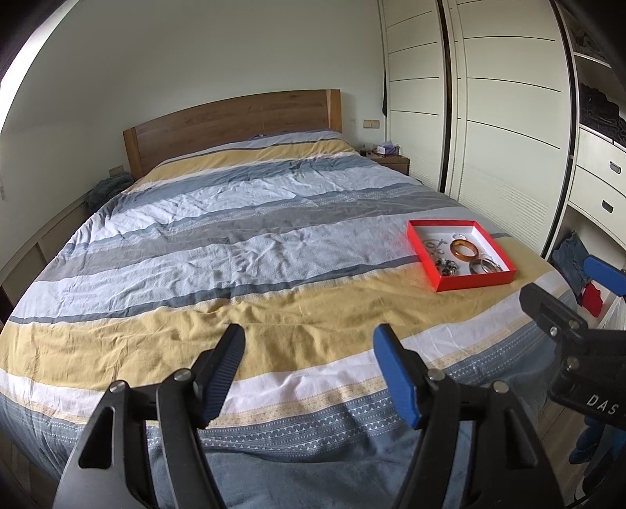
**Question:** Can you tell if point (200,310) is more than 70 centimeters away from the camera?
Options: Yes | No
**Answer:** No

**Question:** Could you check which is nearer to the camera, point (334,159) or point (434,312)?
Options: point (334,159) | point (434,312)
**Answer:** point (434,312)

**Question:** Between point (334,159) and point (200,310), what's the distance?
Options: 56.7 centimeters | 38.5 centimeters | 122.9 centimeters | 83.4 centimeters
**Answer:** 122.9 centimeters

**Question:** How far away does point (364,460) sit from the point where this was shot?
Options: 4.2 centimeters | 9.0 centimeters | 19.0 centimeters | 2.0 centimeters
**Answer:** 19.0 centimeters

